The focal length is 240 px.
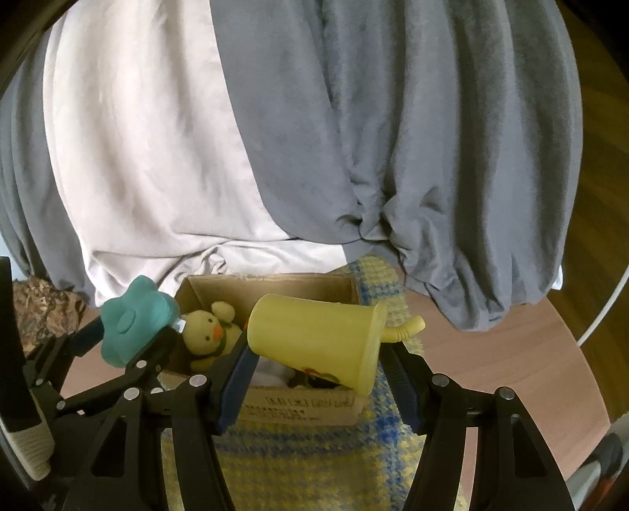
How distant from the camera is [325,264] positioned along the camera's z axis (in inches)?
20.90

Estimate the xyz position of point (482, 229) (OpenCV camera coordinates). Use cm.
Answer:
(26.3, -6.6, 31.9)

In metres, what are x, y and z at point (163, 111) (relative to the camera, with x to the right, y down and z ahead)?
(-0.239, -0.247, 0.257)

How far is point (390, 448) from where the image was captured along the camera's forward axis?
9.66 inches

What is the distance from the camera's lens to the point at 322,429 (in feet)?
0.914

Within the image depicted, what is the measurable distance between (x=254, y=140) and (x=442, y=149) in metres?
0.311

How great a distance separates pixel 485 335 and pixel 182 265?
0.643 m

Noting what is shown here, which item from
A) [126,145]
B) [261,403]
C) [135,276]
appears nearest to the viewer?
[261,403]

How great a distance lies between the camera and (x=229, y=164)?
0.411 metres

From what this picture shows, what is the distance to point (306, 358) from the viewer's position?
89 millimetres

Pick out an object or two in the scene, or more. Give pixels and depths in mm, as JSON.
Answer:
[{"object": "yellow plush chick", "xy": [208, 334], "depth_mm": 274}, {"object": "checked yellow-and-blue mat", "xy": [315, 464], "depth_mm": 238}, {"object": "yellow cup", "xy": [319, 338], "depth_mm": 88}]

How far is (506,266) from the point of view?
34.8 centimetres

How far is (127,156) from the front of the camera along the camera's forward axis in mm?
297

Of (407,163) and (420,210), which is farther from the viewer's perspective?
(420,210)

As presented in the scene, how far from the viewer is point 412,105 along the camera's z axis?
0.254 meters

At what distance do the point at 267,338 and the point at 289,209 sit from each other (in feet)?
1.297

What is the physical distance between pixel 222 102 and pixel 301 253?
13.84 inches

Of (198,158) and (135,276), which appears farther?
(135,276)
